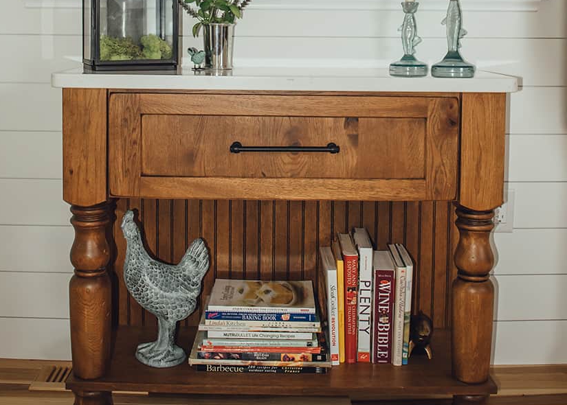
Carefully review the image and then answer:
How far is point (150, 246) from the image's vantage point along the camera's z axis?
1.83 meters

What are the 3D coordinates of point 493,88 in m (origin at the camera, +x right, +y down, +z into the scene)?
(0.37, -0.20, 1.42)

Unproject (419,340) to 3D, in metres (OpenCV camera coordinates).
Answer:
(0.28, 0.29, 1.65)

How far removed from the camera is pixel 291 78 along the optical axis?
143 centimetres

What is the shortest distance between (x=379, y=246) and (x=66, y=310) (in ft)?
2.49

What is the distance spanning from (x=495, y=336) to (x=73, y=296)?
101 cm

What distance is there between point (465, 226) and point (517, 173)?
44 centimetres

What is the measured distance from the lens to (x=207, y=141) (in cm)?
145

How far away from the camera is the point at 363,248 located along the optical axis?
1602mm

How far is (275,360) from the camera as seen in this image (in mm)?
1570

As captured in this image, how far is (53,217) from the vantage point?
1860 mm

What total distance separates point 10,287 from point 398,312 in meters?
0.93

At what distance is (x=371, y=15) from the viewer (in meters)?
1.81

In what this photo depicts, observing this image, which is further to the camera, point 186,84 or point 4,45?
point 4,45

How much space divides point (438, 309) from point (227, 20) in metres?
0.81

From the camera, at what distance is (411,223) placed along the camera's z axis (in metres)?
1.83

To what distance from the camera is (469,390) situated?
1.51 m

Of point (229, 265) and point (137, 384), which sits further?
point (229, 265)

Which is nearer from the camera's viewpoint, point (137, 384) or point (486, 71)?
point (137, 384)

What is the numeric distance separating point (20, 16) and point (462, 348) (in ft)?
3.92

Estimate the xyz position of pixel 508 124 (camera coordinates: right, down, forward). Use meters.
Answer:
(0.52, -0.18, 1.84)
